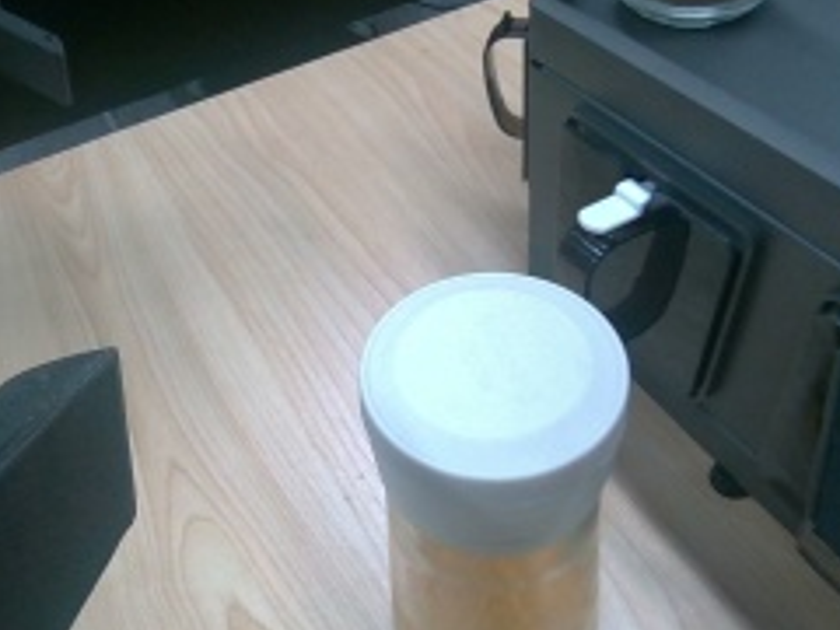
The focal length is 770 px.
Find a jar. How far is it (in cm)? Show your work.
Position in the image: (519, 547)
Edges: (386, 490), (600, 490)
Apparent size = 600 − 386 = 214 px
Real size ≈ 4.9 cm
Depth = focal length × real size ÷ apparent size = 770 × 4.9 ÷ 214 = 17.6 cm
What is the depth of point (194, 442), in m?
0.343
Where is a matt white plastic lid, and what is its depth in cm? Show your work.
Position in the image: (488, 425)
Edges: (365, 413), (621, 413)
Apparent size = 621 − 365 = 256 px
Real size ≈ 5.5 cm
Depth = focal length × real size ÷ apparent size = 770 × 5.5 ÷ 256 = 16.5 cm
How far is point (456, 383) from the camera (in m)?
0.170
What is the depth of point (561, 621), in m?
0.219
